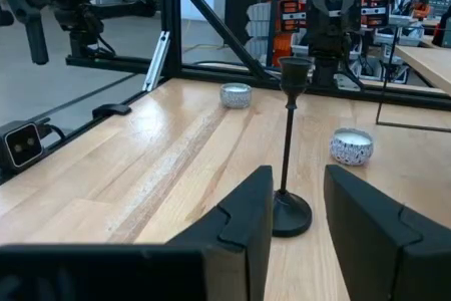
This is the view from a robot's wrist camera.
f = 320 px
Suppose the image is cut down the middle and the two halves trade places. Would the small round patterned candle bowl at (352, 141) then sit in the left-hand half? yes
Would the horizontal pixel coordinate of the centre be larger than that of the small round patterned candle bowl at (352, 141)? no
